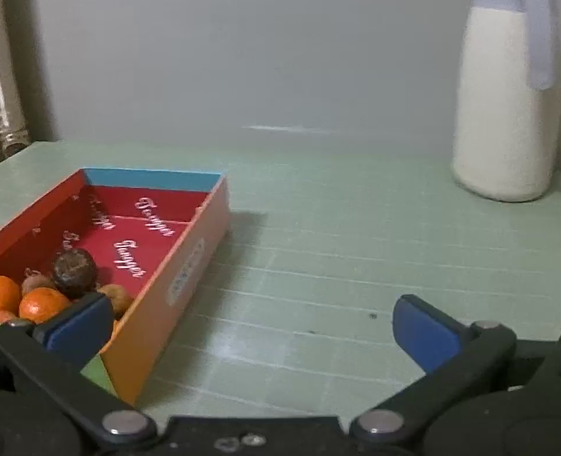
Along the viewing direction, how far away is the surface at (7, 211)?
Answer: 47.1 cm or so.
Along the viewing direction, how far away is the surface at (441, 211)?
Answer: 44.3 cm or so.
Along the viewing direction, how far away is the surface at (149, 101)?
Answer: 67.5 cm or so.
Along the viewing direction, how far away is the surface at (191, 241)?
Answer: 32.5 cm or so.
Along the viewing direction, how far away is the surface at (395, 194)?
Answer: 48.3 cm or so.
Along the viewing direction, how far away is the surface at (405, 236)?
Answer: 40.6 cm or so.
